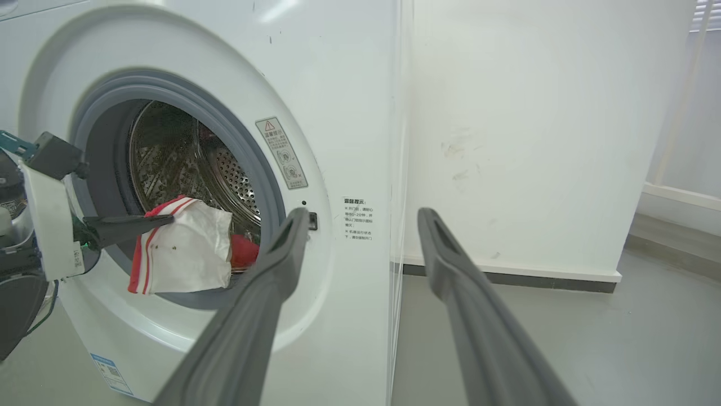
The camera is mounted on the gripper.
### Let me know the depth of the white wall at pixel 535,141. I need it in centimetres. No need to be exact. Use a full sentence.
In camera coordinates, the white wall at pixel 535,141 has a depth of 78cm.

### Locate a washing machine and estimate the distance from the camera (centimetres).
338,84, 25cm

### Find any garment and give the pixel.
186,247

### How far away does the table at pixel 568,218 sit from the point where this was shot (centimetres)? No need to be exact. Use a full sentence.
This photo doesn't show any table.

